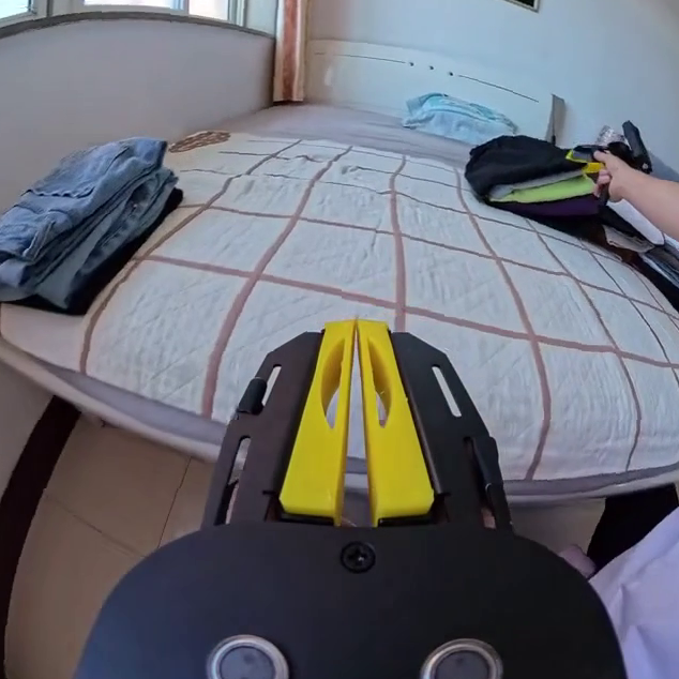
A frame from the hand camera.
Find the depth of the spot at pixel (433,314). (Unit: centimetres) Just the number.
43.5
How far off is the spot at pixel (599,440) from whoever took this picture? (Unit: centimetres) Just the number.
34.6
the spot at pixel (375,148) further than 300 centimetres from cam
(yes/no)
No
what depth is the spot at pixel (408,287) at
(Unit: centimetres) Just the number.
47.3
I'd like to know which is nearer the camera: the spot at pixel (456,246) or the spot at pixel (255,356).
spot at pixel (255,356)
